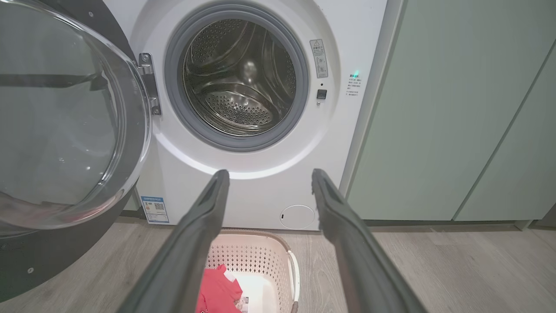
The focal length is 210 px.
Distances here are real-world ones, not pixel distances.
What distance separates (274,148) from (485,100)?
1.851 feet

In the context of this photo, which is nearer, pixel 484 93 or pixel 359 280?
pixel 359 280

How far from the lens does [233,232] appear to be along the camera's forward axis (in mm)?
547

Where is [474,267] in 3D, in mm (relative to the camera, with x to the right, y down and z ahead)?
(655, 388, 676)

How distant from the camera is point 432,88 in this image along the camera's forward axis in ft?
1.659

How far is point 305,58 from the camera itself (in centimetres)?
47.7

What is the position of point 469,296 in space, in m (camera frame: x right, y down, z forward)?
(0.561, 0.425, 0.585)

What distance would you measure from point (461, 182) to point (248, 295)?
2.376ft

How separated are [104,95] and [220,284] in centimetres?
45.8

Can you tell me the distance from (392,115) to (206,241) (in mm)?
572

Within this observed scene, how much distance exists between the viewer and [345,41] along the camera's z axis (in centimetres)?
44.3

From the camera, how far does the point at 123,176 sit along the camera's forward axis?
0.359 metres

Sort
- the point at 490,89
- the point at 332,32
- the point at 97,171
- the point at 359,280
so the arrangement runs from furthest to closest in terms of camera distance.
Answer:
the point at 490,89 > the point at 332,32 > the point at 97,171 > the point at 359,280

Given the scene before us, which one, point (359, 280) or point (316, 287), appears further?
point (316, 287)

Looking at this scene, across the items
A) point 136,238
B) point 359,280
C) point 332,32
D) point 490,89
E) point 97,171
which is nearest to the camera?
point 359,280

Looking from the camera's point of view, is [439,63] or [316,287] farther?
[316,287]

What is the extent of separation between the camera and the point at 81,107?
336 millimetres

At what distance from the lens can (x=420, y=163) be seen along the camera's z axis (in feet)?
2.019

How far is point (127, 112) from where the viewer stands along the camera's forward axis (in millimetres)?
395

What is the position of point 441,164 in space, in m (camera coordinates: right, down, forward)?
(0.487, 0.039, 0.620)

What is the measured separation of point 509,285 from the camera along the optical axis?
0.618 meters

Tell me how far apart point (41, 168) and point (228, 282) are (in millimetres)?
461

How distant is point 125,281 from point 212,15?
707 millimetres
